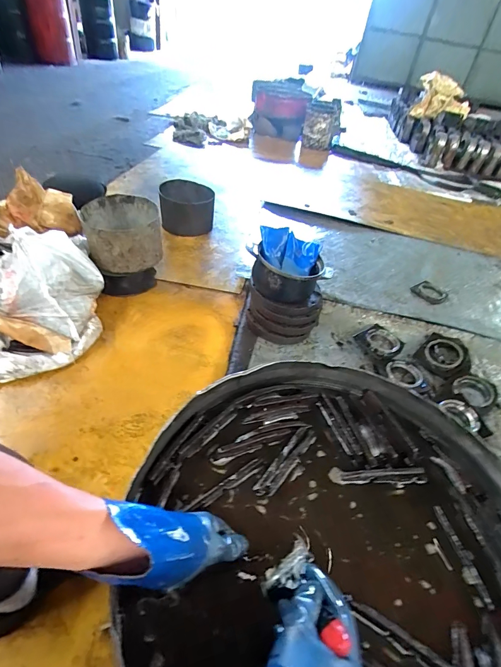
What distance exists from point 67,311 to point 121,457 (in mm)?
503

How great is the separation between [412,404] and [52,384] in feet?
3.16

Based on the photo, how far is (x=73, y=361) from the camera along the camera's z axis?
3.643ft

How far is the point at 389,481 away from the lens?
22.31 inches

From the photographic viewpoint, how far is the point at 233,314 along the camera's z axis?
137.3cm

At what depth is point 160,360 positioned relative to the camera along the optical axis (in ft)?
3.85

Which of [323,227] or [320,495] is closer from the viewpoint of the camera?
[320,495]

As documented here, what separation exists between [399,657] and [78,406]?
2.975ft

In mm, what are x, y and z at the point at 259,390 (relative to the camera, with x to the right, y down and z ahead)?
(17, 106, 651)

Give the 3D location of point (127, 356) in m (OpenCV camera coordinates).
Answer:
(-0.412, 0.077, 1.176)

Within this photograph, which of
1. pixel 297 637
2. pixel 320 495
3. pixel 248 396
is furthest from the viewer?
pixel 248 396

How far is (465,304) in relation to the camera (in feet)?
5.29

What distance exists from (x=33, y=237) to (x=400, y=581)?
124.5 centimetres

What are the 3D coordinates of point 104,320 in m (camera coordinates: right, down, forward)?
(-0.523, -0.046, 1.259)

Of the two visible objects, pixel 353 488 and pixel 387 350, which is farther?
pixel 387 350

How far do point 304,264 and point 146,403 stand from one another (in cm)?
67.7

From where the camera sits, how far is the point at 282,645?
325 millimetres

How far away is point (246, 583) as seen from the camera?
449mm

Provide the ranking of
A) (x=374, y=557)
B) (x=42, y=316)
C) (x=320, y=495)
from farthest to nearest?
(x=42, y=316) → (x=320, y=495) → (x=374, y=557)

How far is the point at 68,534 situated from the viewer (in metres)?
0.34

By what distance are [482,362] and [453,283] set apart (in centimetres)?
57.1

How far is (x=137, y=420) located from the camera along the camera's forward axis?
3.273 feet

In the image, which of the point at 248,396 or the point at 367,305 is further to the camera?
the point at 367,305
